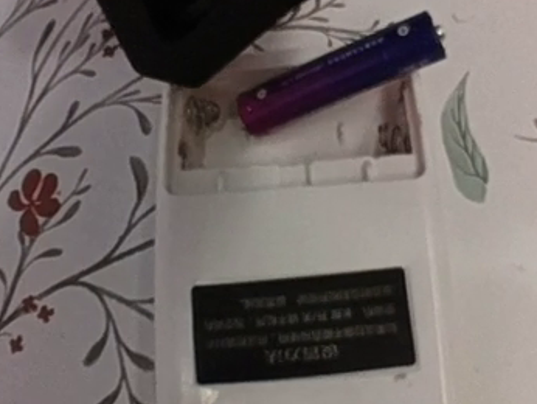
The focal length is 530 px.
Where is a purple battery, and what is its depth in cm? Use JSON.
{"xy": [404, 47], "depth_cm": 9.6}
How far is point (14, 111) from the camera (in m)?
0.120
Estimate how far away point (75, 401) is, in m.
0.101
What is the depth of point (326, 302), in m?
0.088
